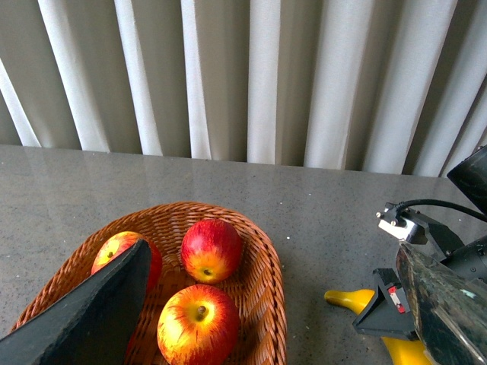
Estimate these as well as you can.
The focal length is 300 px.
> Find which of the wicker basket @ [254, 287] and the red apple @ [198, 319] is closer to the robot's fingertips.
the red apple
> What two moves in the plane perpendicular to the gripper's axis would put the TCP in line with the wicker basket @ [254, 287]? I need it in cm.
right by 0.5 cm, then down by 19.8 cm
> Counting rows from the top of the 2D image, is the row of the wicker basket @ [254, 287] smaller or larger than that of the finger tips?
larger
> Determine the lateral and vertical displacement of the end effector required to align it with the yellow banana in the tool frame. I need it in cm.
right by 14.6 cm, then down by 20.9 cm
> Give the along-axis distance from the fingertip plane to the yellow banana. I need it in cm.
8.9 cm
